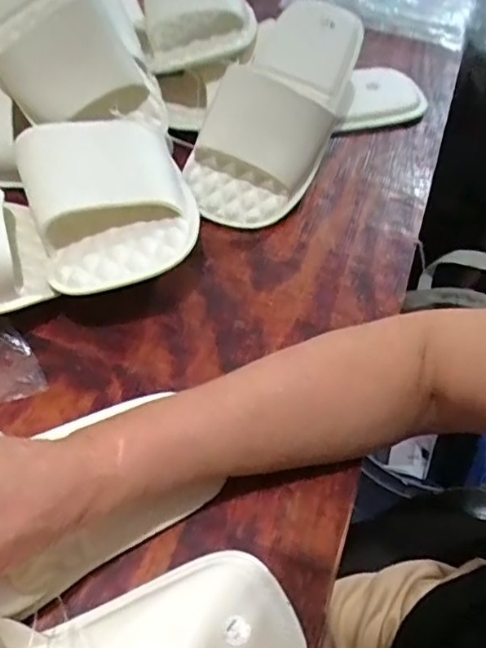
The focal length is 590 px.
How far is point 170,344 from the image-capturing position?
39.2 centimetres

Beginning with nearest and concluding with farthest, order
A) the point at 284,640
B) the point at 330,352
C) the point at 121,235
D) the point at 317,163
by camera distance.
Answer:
the point at 284,640 < the point at 330,352 < the point at 121,235 < the point at 317,163

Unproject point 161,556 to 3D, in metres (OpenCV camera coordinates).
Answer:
(-0.044, 0.124, 0.313)

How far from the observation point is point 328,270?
439mm

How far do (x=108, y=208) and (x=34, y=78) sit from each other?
0.380 ft

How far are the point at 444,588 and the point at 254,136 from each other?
0.38 m

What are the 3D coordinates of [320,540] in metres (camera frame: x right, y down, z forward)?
(0.043, 0.119, 0.324)

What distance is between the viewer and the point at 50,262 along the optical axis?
1.319 feet

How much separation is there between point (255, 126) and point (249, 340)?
191 millimetres

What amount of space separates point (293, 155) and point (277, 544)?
308mm

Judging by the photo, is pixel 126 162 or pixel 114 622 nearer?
pixel 114 622

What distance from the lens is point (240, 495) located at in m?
0.34

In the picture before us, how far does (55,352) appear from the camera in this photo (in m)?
0.38

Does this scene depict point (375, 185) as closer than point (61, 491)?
No

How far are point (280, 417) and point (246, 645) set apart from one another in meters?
0.11

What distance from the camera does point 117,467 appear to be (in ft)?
0.86

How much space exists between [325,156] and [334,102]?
0.141 ft

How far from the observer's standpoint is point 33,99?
44.1cm

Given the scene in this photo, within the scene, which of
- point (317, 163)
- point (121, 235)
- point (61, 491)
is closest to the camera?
point (61, 491)

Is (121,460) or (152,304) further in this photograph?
(152,304)

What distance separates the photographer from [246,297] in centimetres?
42.3

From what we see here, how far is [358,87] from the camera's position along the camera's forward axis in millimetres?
596

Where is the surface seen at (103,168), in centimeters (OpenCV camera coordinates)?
(-9.6, -10.7, 40.8)
